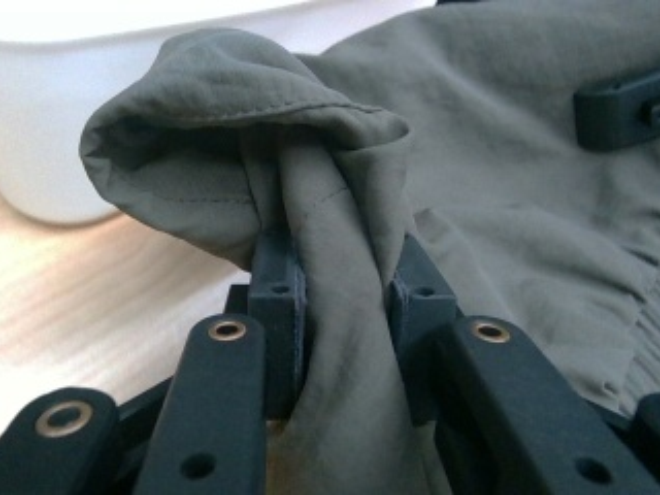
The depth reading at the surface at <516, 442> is 5.3 cm.
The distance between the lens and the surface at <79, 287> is 17.8 cm.
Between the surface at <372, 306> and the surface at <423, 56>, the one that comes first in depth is the surface at <372, 306>.
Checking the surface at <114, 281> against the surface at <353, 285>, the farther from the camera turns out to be the surface at <114, 281>.
